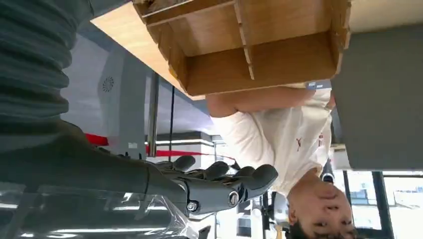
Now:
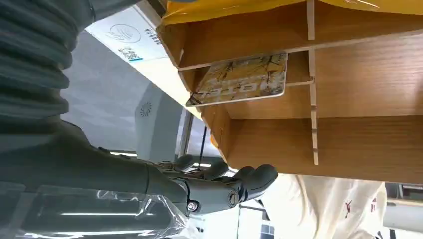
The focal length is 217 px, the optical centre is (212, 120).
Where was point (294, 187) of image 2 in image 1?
[252, 129]
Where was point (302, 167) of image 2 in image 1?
[242, 83]
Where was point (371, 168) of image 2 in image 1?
[289, 74]
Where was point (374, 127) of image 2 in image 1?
[291, 45]
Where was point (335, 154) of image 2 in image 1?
[265, 69]
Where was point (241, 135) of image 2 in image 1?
[195, 68]
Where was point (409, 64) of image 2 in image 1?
out of view
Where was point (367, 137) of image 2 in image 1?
[286, 53]
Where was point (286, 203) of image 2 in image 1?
[247, 144]
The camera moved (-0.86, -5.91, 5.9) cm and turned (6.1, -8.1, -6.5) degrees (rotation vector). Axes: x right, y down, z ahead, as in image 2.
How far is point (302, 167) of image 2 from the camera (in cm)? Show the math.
In image 1: (242, 83)
Lens distortion: small
Without the rotation = (242, 83) rotated by (-6.1, 8.1, 6.5) degrees = (276, 111)
Disparity in y = 111 - 167 = -56 px
Pixels from centre = 111 - 120 = -9 px
Depth = (focal length × move down - pixels from centre × move ahead) / disparity = (217 × (-5.91) - (-9) × 5.9) / (-56) = (-1282.47 - (-53.1)) / (-56) = -1229.37 / (-56) = 22.0 cm
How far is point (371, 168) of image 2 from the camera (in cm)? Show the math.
In image 1: (289, 74)
Lens distortion: small
Without the rotation = (289, 74) rotated by (-6.1, 8.1, 6.5) degrees = (328, 107)
Disparity in y = 107 - 168 = -61 px
Pixels from centre = 107 - 120 = -13 px
Depth = (focal length × move down - pixels from centre × move ahead) / disparity = (217 × (-5.91) - (-13) × 5.9) / (-61) = (-1282.47 - (-76.7)) / (-61) = -1205.77 / (-61) = 19.8 cm
